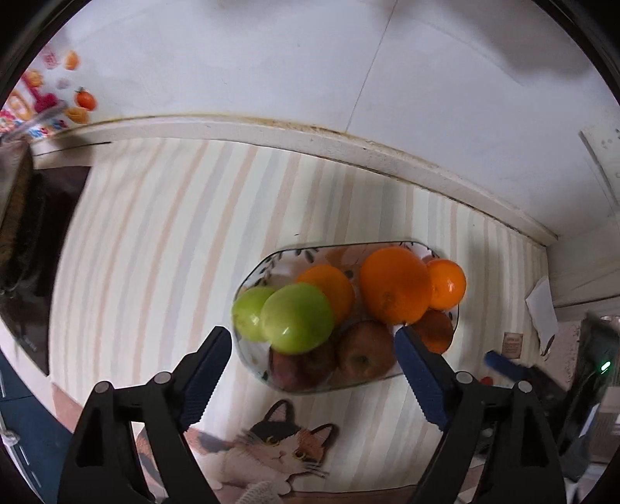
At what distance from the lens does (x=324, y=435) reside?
0.240 metres

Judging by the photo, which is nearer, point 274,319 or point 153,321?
point 274,319

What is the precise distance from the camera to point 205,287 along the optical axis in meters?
0.263

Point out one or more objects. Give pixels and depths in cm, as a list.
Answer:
- striped tablecloth [155,240]: 26.5 cm
- smaller orange [448,283]: 23.4 cm
- large orange [395,285]: 21.1 cm
- leaf-patterned plate [256,357]: 23.3 cm

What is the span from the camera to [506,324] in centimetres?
30.5

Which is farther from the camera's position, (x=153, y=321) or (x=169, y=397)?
(x=153, y=321)

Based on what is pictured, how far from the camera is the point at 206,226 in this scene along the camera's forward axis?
10.94 inches

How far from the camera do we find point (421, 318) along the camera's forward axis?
241 millimetres

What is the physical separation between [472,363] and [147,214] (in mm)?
528

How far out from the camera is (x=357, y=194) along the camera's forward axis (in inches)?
12.34

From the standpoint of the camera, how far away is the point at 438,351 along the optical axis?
22.3cm

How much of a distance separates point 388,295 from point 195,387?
18.2 cm

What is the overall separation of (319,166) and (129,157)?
321 mm

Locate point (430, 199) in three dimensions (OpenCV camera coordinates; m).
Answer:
(0.186, -0.100, 0.329)

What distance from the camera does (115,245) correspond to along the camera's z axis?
0.834ft

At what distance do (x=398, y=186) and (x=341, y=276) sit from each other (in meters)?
0.186

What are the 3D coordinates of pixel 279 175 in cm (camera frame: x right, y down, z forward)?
(-4.3, -11.8, 30.5)

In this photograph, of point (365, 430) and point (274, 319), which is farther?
point (365, 430)
